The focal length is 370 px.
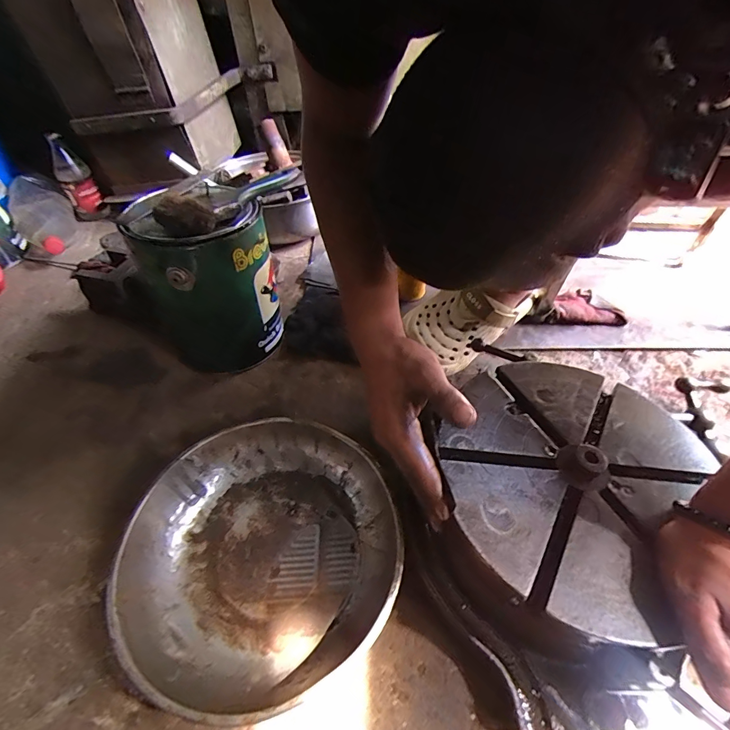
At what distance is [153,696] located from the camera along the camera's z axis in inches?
10.53

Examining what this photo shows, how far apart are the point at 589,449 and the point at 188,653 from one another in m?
0.383

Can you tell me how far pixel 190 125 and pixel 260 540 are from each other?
795mm

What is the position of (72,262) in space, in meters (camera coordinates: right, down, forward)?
(-0.653, -0.229, 0.836)

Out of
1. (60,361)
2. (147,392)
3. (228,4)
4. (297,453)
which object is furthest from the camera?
(228,4)

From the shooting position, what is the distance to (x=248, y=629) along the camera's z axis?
1.120 feet

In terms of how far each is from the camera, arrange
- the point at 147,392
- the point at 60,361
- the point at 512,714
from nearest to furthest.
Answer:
the point at 512,714
the point at 147,392
the point at 60,361

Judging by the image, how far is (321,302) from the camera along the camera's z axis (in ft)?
2.076

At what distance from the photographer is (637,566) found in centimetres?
27.0

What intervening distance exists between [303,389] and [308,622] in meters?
0.281

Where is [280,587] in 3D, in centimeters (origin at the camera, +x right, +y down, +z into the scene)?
(-8.3, 21.7, 36.5)

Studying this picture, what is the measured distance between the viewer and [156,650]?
31.0cm

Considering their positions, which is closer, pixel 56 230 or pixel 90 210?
pixel 56 230

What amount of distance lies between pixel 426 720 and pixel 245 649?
0.534 ft

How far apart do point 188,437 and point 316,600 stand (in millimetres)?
258

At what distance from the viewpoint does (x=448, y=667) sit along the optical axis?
0.326 metres

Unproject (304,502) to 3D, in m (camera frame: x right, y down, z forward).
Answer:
(-0.067, 0.153, 0.417)

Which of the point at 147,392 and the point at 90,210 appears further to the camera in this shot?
the point at 90,210

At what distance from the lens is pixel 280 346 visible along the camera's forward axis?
1.925 feet

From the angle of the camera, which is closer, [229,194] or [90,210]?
[229,194]

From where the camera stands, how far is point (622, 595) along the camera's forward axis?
0.846 ft

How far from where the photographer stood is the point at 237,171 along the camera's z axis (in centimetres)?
86.1

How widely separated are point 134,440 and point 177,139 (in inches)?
22.35
